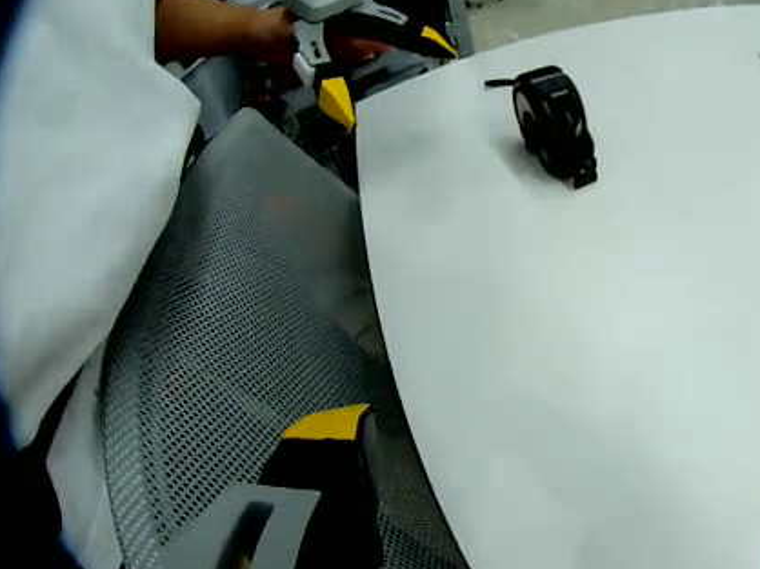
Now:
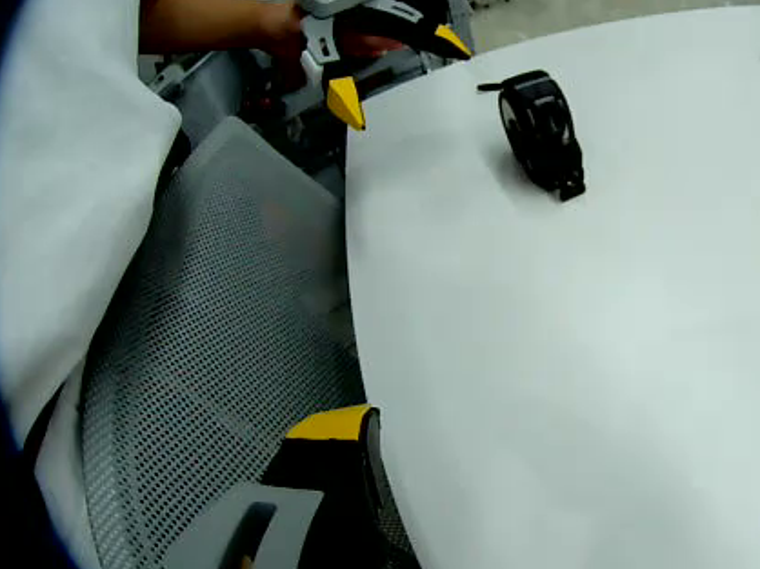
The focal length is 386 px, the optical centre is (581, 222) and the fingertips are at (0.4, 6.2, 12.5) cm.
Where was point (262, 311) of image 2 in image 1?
[283, 297]
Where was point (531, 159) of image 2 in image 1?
[546, 149]
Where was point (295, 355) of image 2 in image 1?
[317, 340]
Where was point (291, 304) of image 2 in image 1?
[312, 289]
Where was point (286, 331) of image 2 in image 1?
[307, 316]
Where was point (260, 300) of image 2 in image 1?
[280, 286]
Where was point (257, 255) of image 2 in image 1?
[275, 243]
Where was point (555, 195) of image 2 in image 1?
[569, 183]
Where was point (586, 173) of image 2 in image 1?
[598, 163]
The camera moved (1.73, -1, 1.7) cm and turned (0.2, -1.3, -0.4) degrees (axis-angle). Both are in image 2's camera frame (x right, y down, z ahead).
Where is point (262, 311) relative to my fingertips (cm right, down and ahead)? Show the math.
Same point in image 1: (283, 297)
Lens distortion: too large to triangulate
Depth by eye: about 18.8 cm
Right of the camera: about -21.4 cm
Down from the camera: about 6.0 cm
From the fingertips = (right, down, depth) - fingertips = (-21.4, 6.0, 18.8) - (0.4, 6.2, 12.5) = (-21.8, -0.2, 6.3) cm
Would the fingertips close on that exact spot? no
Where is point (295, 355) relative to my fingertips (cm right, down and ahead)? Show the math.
Same point in image 1: (317, 340)
Lens distortion: too large to triangulate
Depth by eye: about 19.8 cm
Right of the camera: about -19.5 cm
Down from the camera: about 9.1 cm
From the fingertips = (right, down, depth) - fingertips = (-19.5, 9.1, 19.8) - (0.4, 6.2, 12.5) = (-19.9, 2.9, 7.3) cm
Would the fingertips close on that exact spot? no
